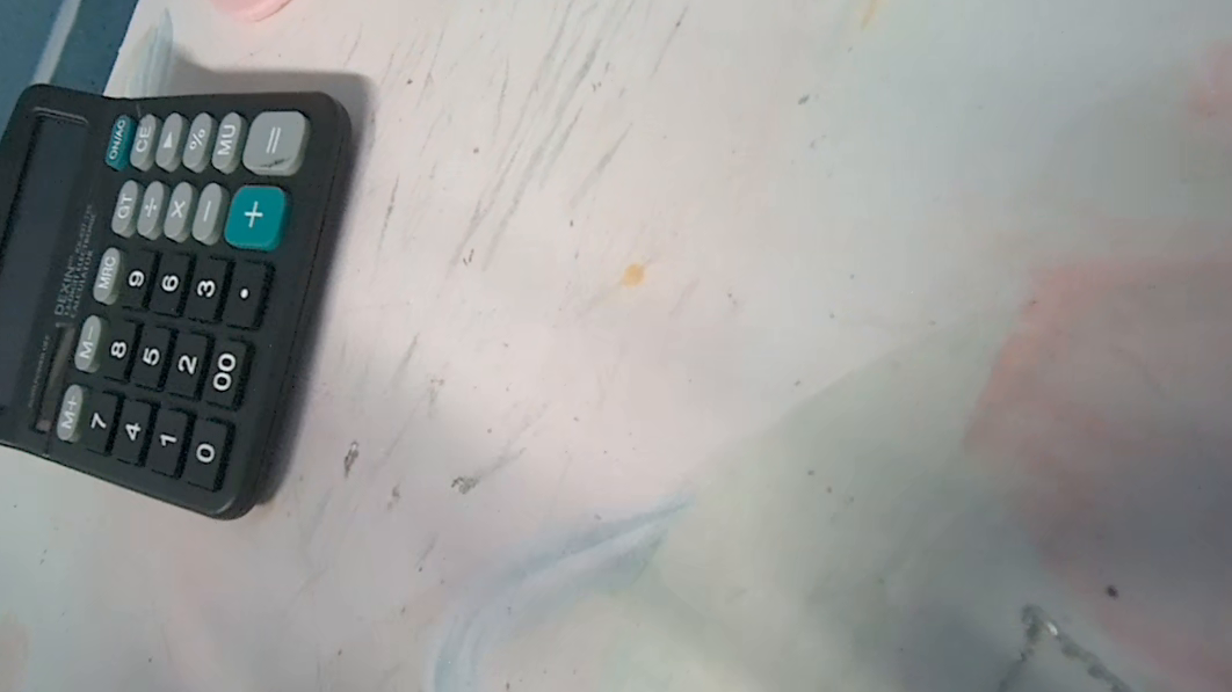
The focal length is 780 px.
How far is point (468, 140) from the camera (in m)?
0.21
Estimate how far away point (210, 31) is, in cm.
30.0
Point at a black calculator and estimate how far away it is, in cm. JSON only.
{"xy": [158, 210], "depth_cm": 24.8}
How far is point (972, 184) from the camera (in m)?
0.14
